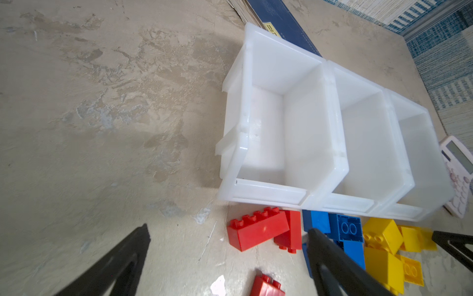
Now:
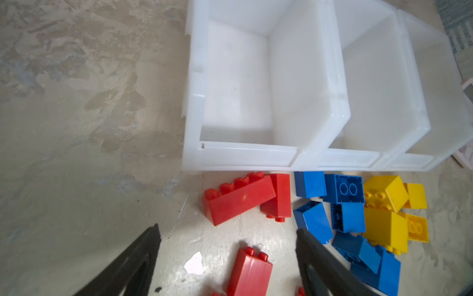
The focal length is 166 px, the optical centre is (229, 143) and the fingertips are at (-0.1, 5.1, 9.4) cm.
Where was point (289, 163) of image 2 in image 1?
[299, 202]
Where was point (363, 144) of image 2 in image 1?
[361, 192]
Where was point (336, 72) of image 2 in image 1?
[338, 135]
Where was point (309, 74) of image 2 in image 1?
[317, 134]
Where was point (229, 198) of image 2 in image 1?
[253, 229]
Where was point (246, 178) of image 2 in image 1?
[265, 212]
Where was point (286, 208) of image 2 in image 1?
[297, 241]
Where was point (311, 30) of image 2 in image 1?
[319, 102]
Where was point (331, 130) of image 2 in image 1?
[334, 179]
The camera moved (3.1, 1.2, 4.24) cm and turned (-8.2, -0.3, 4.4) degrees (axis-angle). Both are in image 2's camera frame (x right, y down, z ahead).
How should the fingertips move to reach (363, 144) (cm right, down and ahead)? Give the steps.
In image 1: (361, 192)
Lens distortion: small, but non-square pixels can throw off triangulation
Estimated depth ≈ 21.9 cm
Right of the camera ≈ 17.8 cm
Down from the camera ≈ 0.0 cm
Offset = (right, down, depth) - fingertips = (17.8, 0.0, 21.9) - (-0.1, 5.1, 9.4) = (17.9, -5.1, 12.5) cm
Would the fingertips close on that exact spot? no
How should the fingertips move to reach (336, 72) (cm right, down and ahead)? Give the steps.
In image 1: (338, 135)
Lens distortion: small, but non-square pixels can throw off triangulation
Estimated depth ≈ 14.1 cm
Right of the camera ≈ 9.1 cm
Down from the camera ≈ -5.7 cm
Offset = (right, down, depth) - fingertips = (9.1, -5.7, 14.1) - (-0.1, 5.1, 9.4) = (9.2, -10.8, 4.7) cm
Would the fingertips close on that exact spot? no
